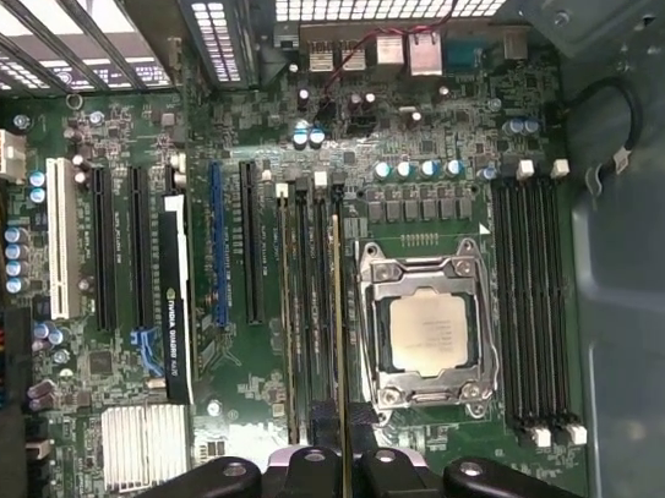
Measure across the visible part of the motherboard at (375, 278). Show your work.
Actual size ≈ 31.4 cm
Endpoints: (14, 299), (572, 267)
Apparent size = √((572 − 14)² + (299 − 267)²) = 559 px
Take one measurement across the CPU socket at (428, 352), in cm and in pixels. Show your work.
Actual size ≈ 8.3 cm
Endpoints: (425, 257), (431, 405)
Apparent size = √((431 − 425)² + (405 − 257)²) = 148 px
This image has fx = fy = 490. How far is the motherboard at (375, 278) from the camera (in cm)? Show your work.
Depth = focal length × actual size / apparent size = 490 × 31.4 / 559 = 27.5 cm
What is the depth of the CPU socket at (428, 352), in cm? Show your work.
Depth = focal length × actual size / apparent size = 490 × 8.3 / 148 = 27.5 cm
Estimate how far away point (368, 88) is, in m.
0.278
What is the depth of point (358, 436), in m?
0.134
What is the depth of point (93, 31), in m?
0.200
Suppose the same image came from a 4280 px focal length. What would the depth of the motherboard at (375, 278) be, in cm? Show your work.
Depth = focal length × actual size / apparent size = 4280 × 31.4 / 559 = 240.4 cm
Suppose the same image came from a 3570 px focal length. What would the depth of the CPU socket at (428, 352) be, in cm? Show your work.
Depth = focal length × actual size / apparent size = 3570 × 8.3 / 148 = 200.2 cm
